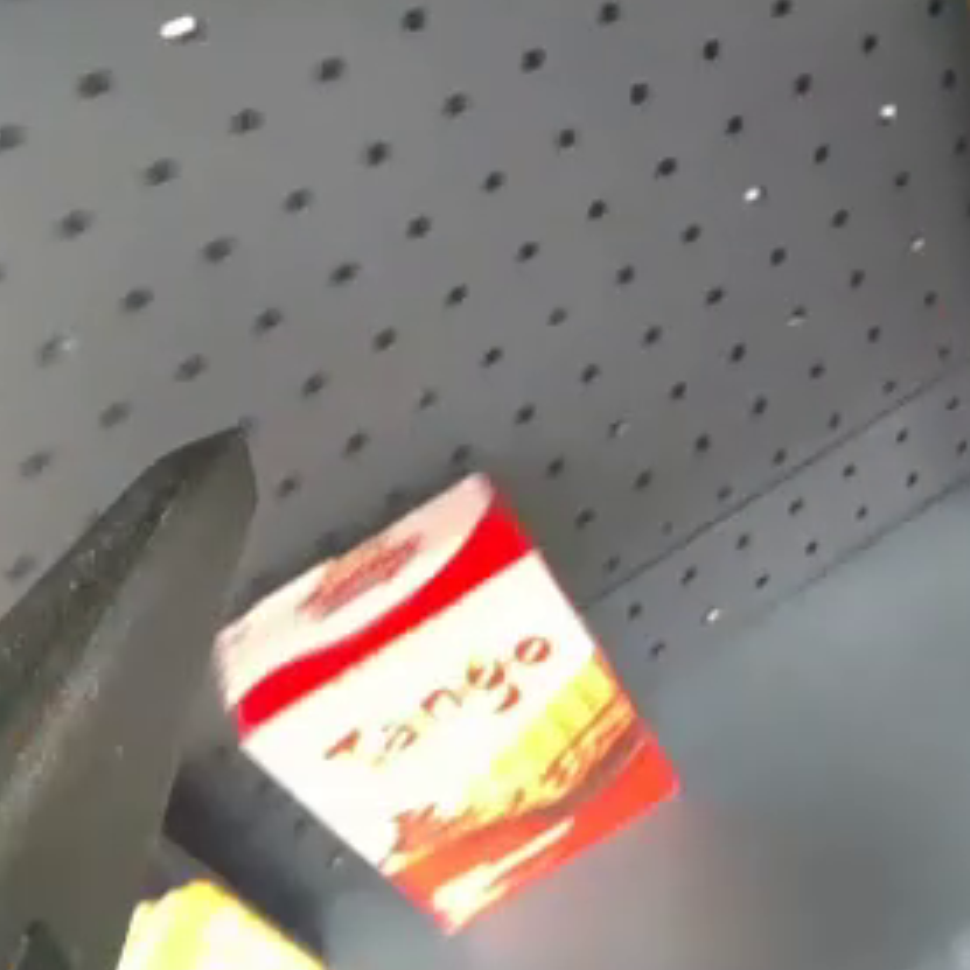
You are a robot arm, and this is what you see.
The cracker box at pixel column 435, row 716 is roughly 10 cm across.
